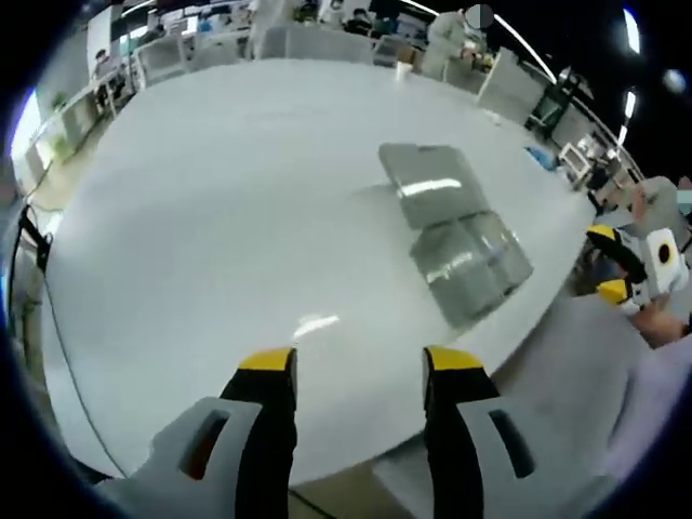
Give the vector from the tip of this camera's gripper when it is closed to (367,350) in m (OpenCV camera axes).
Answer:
(0.015, 0.045, 0.085)

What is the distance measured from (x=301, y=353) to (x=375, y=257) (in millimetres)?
136

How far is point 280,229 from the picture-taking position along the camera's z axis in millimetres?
259

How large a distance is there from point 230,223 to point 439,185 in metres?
0.274

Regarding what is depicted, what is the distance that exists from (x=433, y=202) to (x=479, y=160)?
1.177 ft

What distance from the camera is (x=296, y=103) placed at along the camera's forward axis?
1.472 feet

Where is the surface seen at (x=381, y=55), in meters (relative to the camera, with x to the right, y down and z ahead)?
(0.316, -2.335, 1.983)

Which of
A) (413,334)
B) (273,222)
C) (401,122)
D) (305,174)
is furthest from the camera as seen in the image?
(401,122)

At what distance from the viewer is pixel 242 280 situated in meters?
0.217

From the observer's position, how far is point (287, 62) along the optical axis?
27.05 inches

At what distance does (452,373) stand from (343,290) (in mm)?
170

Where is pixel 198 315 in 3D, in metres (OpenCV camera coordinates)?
(-0.155, 0.063, 0.185)

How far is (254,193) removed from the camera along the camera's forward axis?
11.01 inches

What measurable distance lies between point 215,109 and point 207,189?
29.6 centimetres

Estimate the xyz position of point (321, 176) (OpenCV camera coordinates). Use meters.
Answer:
(-0.048, -0.110, 0.322)

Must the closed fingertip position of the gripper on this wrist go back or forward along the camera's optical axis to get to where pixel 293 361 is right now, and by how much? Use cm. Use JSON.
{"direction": "back", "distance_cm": 3.0}

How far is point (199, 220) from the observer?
23.9 cm

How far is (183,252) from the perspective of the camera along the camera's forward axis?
0.696ft

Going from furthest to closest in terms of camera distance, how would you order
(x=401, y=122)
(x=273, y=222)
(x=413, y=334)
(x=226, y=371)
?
(x=401, y=122), (x=273, y=222), (x=413, y=334), (x=226, y=371)

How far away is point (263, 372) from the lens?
3.13 inches

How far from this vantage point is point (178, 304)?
183 mm

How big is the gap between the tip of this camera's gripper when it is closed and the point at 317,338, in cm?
9.3

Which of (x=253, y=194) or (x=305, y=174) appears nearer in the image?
(x=253, y=194)

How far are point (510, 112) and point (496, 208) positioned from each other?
123.0 centimetres

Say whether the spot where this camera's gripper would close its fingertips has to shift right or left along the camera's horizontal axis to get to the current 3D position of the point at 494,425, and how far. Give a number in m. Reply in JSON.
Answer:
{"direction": "right", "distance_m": 0.043}

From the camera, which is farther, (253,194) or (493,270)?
(253,194)

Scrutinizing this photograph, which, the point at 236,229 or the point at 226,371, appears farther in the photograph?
the point at 236,229
